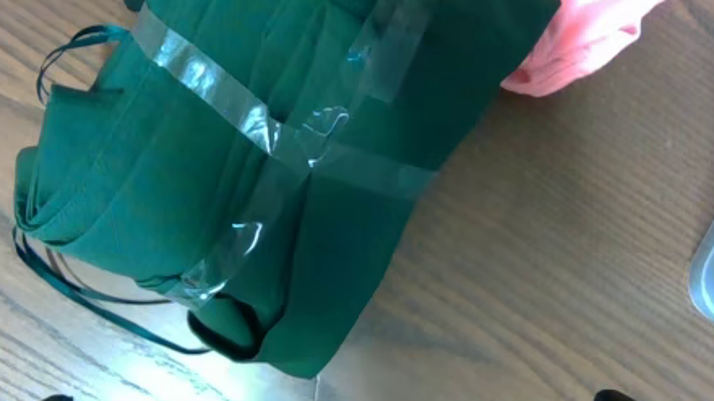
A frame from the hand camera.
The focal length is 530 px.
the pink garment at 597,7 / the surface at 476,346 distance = 0.151 metres
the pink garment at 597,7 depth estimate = 0.227 metres
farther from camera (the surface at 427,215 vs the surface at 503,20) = the surface at 427,215
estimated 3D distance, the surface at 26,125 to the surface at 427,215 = 0.177 metres
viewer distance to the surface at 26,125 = 0.218 metres
